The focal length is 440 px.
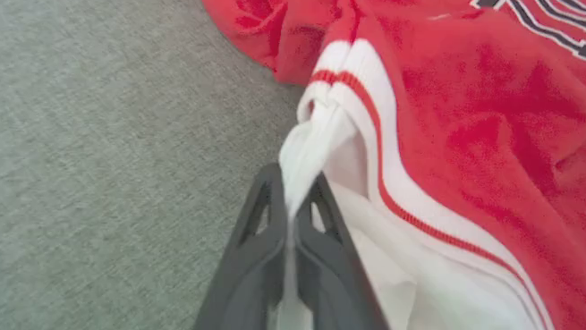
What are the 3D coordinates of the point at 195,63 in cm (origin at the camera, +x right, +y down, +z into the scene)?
(-3.5, -3.6, 15.7)

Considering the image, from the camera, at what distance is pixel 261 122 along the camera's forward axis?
0.153 metres

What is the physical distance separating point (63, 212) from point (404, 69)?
0.359ft

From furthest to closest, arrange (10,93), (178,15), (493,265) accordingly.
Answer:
(178,15), (10,93), (493,265)

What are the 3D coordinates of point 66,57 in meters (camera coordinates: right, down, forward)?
(-0.077, -0.036, 0.149)

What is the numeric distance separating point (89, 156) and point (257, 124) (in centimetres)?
5.3

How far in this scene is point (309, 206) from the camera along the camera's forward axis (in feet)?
0.304

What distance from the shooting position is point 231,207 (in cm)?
14.1

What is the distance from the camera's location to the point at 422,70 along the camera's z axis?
136mm

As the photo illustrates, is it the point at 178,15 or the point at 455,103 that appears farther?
the point at 178,15

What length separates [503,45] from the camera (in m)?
0.138

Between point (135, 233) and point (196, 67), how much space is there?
0.197 feet

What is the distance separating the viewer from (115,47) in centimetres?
15.4

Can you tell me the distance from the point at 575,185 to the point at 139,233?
15.5 cm

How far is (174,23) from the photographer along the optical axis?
16.2 centimetres

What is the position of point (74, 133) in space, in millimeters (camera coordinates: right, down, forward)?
(-68, -10, 140)

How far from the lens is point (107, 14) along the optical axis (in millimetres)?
158

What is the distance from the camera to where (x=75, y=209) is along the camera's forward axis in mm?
132

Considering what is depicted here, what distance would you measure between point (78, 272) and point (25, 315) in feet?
0.051

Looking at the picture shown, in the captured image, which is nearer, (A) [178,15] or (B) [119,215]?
(B) [119,215]

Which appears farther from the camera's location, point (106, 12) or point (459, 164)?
point (106, 12)

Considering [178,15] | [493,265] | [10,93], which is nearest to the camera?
[493,265]

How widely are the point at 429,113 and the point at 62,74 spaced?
0.398 ft
